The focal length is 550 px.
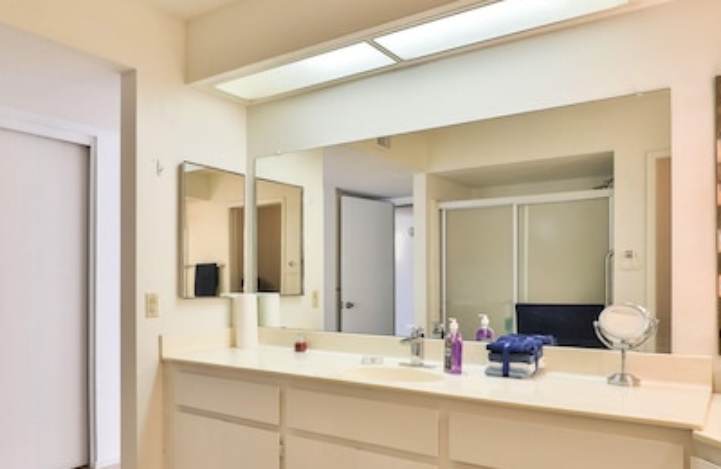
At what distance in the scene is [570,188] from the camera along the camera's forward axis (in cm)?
223

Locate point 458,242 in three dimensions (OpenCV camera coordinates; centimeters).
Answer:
(43, 4, 248)

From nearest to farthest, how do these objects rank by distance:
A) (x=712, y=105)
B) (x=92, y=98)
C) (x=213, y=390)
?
(x=712, y=105)
(x=213, y=390)
(x=92, y=98)

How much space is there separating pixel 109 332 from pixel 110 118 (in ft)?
4.64

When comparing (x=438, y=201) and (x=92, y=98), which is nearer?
(x=438, y=201)

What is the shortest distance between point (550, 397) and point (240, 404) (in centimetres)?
131

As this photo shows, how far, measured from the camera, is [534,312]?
229 centimetres

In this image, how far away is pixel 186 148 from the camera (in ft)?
9.46

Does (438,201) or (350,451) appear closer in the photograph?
(350,451)

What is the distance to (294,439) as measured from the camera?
2171 millimetres

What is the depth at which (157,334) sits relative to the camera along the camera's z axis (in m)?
2.66

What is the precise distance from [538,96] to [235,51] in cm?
140

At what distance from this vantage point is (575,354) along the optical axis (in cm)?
217

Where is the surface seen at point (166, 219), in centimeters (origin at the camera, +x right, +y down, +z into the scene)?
(-97, -7, 275)

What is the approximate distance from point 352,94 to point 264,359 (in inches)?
54.7

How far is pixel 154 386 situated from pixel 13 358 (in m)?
1.27

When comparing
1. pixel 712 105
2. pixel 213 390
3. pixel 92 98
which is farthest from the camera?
pixel 92 98

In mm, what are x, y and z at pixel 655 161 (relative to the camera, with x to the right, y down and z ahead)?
(1075, -259, 2098)

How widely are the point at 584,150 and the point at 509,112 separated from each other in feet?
1.15

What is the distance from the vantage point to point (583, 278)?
2205 millimetres

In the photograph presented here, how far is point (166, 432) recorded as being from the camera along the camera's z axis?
2.63m

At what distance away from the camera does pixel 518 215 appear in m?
2.33

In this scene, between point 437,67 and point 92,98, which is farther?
point 92,98
